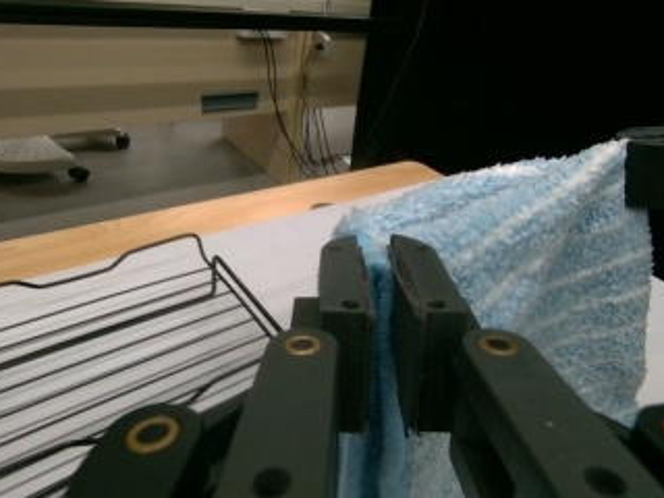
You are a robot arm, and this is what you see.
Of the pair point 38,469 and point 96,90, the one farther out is point 96,90.
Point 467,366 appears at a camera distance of 6.7cm.
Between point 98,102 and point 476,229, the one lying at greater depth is point 98,102.
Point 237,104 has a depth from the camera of 154.7cm.
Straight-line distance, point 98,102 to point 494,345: 146.5cm.
